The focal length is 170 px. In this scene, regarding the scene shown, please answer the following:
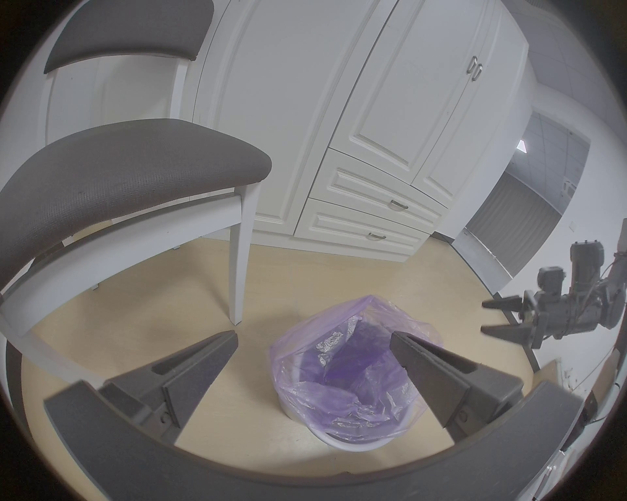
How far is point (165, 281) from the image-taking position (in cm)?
42.1

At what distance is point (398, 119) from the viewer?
0.43 m

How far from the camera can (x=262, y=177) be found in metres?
0.17

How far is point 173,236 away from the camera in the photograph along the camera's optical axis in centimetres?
14.2

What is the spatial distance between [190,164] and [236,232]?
0.14 meters

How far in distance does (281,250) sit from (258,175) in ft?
1.90

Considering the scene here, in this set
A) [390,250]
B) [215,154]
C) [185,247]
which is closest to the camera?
[215,154]

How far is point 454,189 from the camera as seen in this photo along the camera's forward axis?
0.68m

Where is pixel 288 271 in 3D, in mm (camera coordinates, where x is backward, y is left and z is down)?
(-656, 99, 80)

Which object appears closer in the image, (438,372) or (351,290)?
(438,372)

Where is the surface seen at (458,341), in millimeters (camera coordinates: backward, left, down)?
(-677, -797, 499)

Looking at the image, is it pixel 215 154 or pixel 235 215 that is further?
pixel 235 215

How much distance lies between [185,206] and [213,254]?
1.631 feet

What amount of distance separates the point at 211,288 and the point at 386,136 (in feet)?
2.48

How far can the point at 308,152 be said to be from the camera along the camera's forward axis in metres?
0.47

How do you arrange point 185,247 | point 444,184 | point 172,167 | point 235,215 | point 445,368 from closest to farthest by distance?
point 445,368 → point 172,167 → point 235,215 → point 185,247 → point 444,184

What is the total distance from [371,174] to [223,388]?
0.77 m

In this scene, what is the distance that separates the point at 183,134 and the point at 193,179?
134mm

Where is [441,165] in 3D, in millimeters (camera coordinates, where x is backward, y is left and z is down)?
(-577, -557, -374)

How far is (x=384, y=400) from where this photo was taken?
20.5cm

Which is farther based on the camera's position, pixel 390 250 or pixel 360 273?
pixel 390 250

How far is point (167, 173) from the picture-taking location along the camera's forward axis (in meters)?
0.09

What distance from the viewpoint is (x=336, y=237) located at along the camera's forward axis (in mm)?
750
